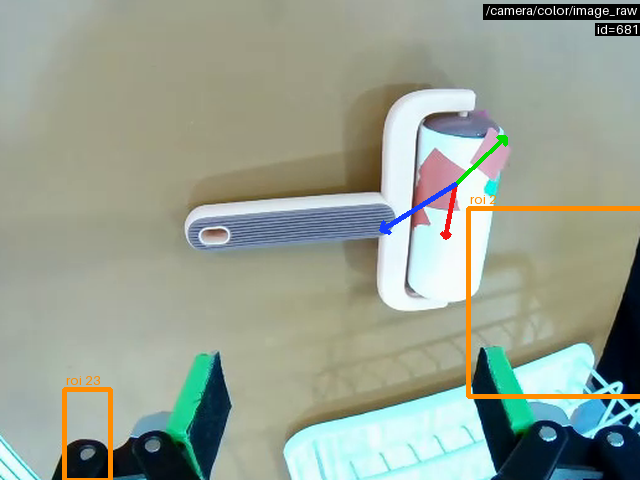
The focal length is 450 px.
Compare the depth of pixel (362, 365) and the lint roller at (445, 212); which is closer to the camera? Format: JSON {"estimate": "lint roller at (445, 212)"}
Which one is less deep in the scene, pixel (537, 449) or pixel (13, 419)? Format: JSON {"estimate": "pixel (537, 449)"}
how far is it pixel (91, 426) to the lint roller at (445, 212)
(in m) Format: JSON {"estimate_m": 0.304}
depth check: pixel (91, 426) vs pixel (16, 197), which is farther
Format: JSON {"estimate": "pixel (91, 426)"}
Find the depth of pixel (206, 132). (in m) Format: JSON {"estimate_m": 0.220}
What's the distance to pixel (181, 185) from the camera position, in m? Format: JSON {"estimate_m": 0.230}
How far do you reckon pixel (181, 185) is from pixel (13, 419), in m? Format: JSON {"estimate_m": 0.254}
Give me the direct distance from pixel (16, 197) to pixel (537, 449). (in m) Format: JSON {"estimate_m": 0.261}
